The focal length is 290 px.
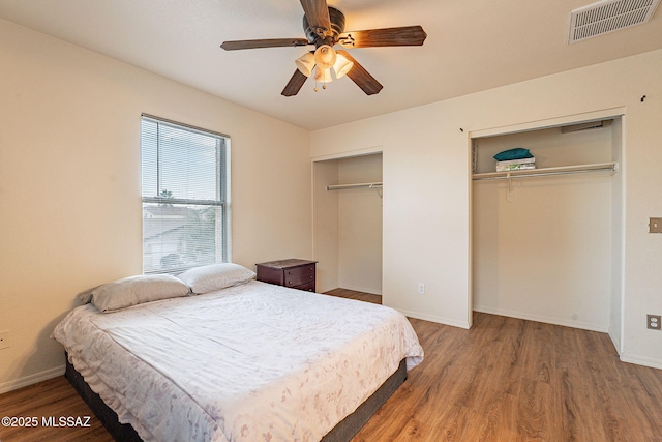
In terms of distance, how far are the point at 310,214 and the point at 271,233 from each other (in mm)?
862

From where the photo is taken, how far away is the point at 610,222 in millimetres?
3107

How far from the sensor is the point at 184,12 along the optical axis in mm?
1944

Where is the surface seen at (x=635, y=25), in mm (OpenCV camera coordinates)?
(2159, -1385, 2057)

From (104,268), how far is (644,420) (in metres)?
4.02

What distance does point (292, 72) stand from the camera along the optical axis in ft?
9.02

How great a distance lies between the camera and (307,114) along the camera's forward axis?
3859 millimetres

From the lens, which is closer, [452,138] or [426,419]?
[426,419]

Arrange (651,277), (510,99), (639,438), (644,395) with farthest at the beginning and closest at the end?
(510,99)
(651,277)
(644,395)
(639,438)

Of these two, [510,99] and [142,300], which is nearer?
[142,300]

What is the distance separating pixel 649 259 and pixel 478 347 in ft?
5.19

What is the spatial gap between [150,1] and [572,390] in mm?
3915

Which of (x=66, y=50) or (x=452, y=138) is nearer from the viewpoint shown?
(x=66, y=50)

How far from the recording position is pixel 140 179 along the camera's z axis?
8.87 ft

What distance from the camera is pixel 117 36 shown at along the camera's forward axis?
2211 mm

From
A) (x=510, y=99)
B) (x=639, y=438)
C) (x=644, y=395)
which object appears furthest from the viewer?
(x=510, y=99)

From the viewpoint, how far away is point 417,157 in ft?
12.0

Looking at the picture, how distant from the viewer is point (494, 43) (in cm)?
230

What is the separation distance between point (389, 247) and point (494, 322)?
152 cm

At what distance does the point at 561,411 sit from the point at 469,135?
103 inches

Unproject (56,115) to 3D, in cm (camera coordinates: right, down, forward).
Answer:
(-213, -82, 226)

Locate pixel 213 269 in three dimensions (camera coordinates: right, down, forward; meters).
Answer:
(-1.19, 0.49, 2.93)

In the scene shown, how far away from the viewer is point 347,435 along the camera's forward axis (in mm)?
1605
